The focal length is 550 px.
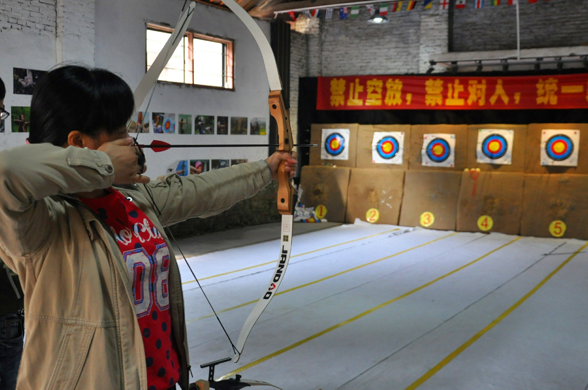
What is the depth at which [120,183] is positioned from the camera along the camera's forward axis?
0.86m

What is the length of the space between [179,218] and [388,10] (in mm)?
6456

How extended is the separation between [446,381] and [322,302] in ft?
4.37

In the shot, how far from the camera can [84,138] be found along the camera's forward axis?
906 millimetres

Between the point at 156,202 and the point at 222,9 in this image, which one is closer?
the point at 156,202

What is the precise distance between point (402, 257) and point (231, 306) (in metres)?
2.28

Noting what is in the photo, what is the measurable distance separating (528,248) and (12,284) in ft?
18.8

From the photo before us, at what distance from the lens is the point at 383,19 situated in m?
6.95

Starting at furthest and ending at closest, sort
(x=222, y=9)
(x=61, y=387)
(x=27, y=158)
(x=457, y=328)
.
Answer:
(x=222, y=9), (x=457, y=328), (x=61, y=387), (x=27, y=158)

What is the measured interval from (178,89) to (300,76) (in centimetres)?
261

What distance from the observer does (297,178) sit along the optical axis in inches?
329

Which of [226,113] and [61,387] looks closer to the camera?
[61,387]

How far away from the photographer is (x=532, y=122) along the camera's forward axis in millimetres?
7021

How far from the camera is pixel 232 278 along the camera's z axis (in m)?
4.35

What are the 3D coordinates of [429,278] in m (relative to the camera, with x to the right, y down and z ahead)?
(1.09, 0.67, 4.51)

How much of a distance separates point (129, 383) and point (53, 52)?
4510 millimetres

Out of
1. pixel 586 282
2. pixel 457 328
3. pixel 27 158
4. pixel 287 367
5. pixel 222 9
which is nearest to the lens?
pixel 27 158

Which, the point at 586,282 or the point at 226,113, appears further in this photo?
the point at 226,113

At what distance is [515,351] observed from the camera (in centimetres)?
294

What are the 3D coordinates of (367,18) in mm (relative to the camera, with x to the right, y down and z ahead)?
(1050, -2524, 7864)

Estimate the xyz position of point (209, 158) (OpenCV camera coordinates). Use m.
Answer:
(-0.99, -0.42, 6.48)

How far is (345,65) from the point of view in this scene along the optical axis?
8048 mm

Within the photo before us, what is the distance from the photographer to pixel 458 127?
285 inches
